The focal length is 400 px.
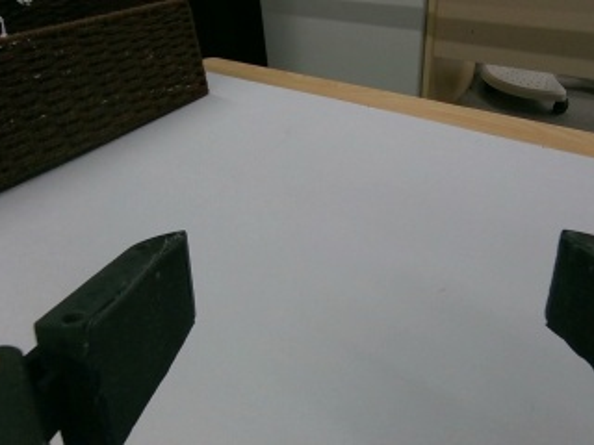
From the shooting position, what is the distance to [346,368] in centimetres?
22.3

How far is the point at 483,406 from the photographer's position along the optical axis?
196 millimetres

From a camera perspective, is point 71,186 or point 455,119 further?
point 455,119

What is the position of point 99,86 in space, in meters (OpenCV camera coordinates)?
(-0.209, -0.145, 0.448)

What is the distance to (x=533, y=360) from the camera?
0.210 meters

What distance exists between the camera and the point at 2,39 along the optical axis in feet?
1.234

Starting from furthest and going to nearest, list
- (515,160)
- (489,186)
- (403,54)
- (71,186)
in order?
(403,54) → (71,186) → (515,160) → (489,186)

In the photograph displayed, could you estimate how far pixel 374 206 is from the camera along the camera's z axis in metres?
0.332

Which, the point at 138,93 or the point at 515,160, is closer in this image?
the point at 515,160

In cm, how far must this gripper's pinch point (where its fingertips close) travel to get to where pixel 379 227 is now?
20.6

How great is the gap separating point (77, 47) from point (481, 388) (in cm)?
46.2

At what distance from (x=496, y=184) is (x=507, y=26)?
3.840 feet

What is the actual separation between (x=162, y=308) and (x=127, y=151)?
0.416 m

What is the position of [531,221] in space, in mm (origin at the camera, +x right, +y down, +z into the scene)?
(181, -1, 295)

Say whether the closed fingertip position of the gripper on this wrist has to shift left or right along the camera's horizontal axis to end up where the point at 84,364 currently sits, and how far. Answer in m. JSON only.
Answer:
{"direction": "left", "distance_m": 0.052}

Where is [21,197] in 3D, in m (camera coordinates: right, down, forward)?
(-0.260, -0.024, 0.406)

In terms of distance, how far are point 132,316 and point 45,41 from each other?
425 millimetres

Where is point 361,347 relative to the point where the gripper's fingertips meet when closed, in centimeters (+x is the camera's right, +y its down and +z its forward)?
(1.8, 6.6, 12.1)

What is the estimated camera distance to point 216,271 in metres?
0.296

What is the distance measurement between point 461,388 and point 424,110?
38.4 centimetres

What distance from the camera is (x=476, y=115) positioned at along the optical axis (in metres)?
0.476

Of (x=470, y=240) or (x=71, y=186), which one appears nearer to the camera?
(x=470, y=240)

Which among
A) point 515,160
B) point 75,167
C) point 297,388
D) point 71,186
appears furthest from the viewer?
point 75,167

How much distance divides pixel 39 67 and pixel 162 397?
0.345 metres

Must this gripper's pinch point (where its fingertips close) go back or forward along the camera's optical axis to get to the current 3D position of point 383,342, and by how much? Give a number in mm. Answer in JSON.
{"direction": "forward", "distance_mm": 121}

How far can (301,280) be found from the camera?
0.279 metres

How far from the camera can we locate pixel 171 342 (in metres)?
0.089
